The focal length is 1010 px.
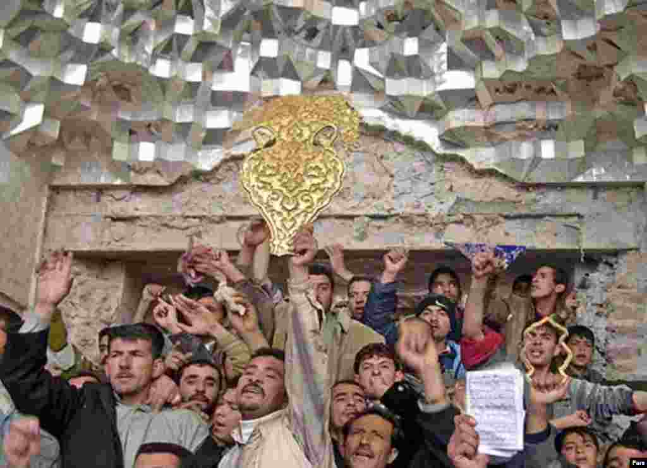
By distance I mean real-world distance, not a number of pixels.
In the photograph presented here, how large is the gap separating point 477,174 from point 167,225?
7.70 feet

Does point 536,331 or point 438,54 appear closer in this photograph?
point 536,331

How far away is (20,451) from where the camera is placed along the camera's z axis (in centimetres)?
351

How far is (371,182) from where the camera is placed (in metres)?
7.48

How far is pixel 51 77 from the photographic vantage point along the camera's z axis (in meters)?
7.04

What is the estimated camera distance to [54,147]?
25.0ft

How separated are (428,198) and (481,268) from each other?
2.27 meters

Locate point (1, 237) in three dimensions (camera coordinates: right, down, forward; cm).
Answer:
(-223, 2, 701)

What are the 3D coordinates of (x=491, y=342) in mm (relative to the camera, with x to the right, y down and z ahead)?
(824, 531, 4973)

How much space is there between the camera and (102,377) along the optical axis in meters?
4.75

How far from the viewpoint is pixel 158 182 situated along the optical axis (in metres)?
7.63

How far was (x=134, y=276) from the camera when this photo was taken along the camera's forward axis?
794 cm

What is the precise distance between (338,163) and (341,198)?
3.09m

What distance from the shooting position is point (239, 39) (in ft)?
24.9

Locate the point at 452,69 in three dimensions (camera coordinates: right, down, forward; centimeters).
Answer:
(94, -121, 740)

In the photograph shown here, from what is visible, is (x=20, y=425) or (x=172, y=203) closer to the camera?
(x=20, y=425)

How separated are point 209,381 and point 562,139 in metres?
3.79

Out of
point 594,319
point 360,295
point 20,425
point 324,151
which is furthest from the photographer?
point 594,319

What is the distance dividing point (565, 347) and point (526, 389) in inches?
31.0

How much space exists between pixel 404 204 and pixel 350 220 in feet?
1.34

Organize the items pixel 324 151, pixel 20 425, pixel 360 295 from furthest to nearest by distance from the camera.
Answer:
pixel 360 295, pixel 324 151, pixel 20 425

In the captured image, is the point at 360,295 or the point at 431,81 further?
the point at 431,81

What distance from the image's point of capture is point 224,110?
766 centimetres
